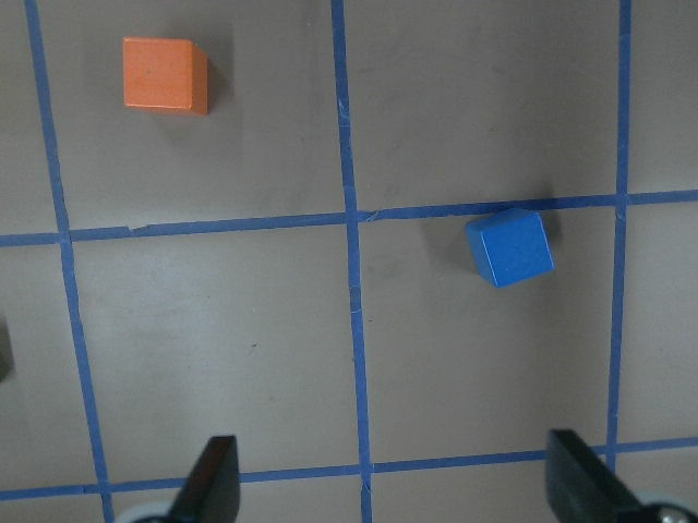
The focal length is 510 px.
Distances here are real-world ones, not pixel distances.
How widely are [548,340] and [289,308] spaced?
0.237 meters

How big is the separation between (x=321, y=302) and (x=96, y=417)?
0.759 feet

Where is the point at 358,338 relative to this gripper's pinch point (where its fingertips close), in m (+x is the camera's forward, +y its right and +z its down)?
(0.297, -0.005, 0.012)

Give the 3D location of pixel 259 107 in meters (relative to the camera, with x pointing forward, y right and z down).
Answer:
(0.419, -0.076, -0.128)

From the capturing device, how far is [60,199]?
42.6 cm

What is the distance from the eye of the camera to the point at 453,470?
0.484 meters

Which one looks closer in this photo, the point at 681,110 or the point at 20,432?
the point at 681,110

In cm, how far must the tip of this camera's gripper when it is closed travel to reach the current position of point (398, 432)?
33.2

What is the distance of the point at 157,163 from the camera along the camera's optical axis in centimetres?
42.4

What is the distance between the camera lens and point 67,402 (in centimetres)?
45.7

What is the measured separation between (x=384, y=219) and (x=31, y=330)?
325 mm

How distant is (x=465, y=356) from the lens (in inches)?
18.28

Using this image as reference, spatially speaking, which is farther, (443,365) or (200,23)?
(443,365)

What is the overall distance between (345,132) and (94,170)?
0.212 m

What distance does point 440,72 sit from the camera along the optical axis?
0.420 metres

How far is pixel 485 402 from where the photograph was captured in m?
0.473

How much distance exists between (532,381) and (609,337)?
0.081 meters

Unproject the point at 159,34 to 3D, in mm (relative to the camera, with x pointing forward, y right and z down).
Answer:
(406, -154, -183)

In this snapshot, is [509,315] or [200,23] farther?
[509,315]

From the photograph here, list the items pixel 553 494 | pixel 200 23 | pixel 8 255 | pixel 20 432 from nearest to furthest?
pixel 553 494
pixel 200 23
pixel 8 255
pixel 20 432

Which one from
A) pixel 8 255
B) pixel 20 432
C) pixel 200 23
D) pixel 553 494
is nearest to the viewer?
pixel 553 494

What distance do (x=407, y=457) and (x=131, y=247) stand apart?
315 mm

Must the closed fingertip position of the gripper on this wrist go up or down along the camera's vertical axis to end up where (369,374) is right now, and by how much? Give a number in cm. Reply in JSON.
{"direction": "down", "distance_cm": 4.6}

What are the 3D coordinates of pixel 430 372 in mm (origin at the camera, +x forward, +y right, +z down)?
(465, 72, 102)

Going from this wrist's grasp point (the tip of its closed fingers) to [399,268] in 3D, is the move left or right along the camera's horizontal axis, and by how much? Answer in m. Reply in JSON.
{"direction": "right", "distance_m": 0.031}

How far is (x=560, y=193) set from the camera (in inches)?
17.36

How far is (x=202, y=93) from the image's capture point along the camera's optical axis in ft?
1.303
